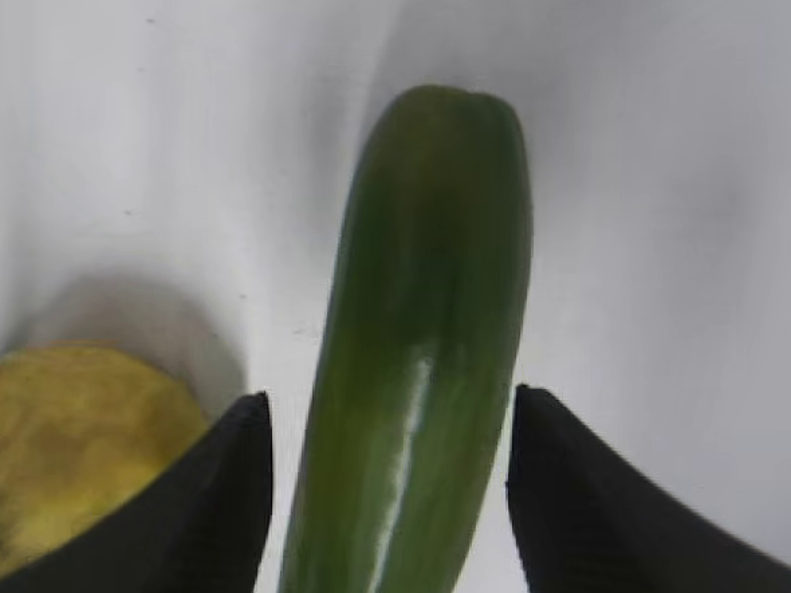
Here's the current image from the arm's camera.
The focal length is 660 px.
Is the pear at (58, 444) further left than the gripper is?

yep

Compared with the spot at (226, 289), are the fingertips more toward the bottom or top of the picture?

bottom

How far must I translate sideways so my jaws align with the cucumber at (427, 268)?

right 0.8 centimeters

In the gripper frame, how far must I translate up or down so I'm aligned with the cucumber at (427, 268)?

up 2.2 centimeters

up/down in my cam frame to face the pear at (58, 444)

down

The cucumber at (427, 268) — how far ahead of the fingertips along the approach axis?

2.8 centimeters

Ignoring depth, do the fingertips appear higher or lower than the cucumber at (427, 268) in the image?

lower

